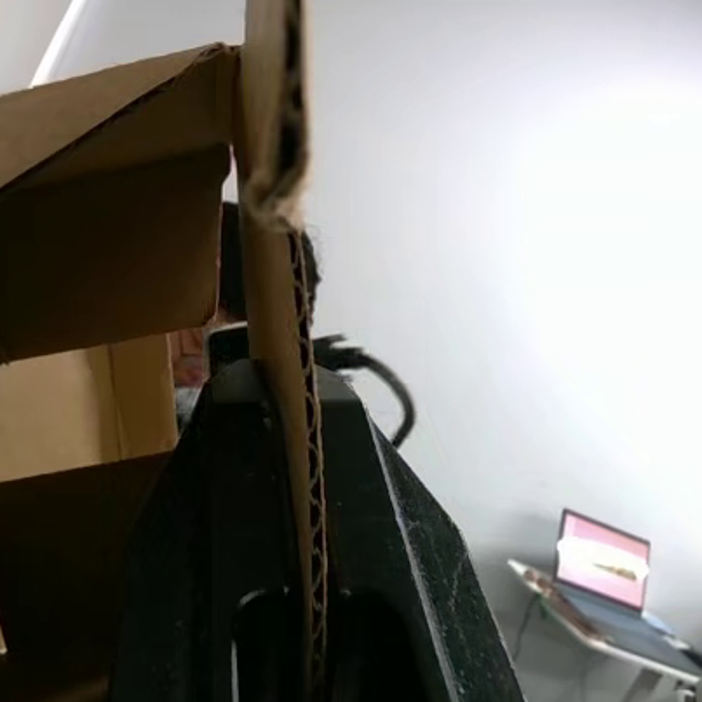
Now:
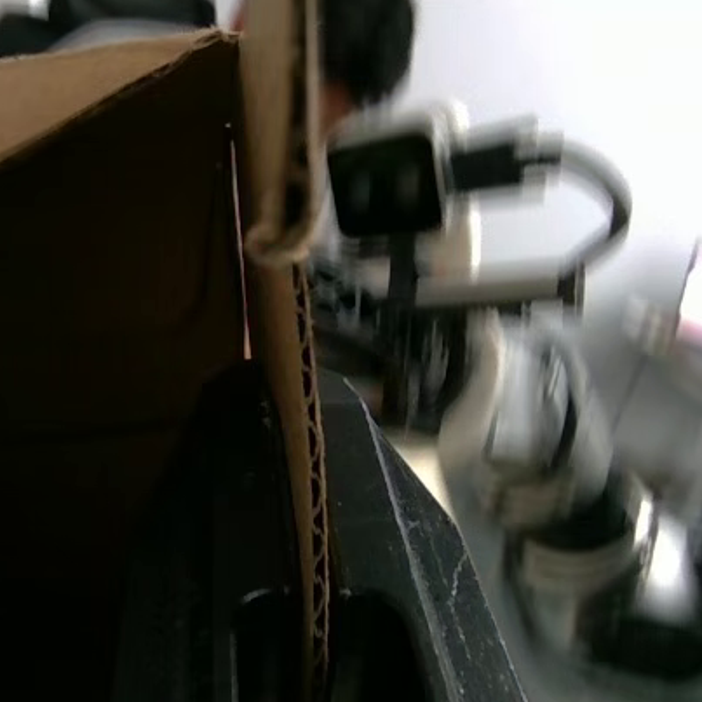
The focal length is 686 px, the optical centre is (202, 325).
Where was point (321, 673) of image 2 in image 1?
on the gripper
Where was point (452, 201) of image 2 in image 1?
hidden
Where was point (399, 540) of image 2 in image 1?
on the gripper
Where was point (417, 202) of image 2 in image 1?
hidden
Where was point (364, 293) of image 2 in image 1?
hidden
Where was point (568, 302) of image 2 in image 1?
hidden
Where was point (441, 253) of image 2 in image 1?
hidden
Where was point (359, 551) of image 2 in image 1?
on the gripper
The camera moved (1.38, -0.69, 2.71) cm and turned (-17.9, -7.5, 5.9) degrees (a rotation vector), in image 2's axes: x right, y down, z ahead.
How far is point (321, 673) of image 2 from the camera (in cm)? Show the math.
Match in image 1: it moves with the camera, so can't triangulate
Estimated depth ≈ 6.0 cm
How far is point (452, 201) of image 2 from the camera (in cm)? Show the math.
Match in image 1: hidden, so can't triangulate
Estimated depth ≈ 22.4 cm
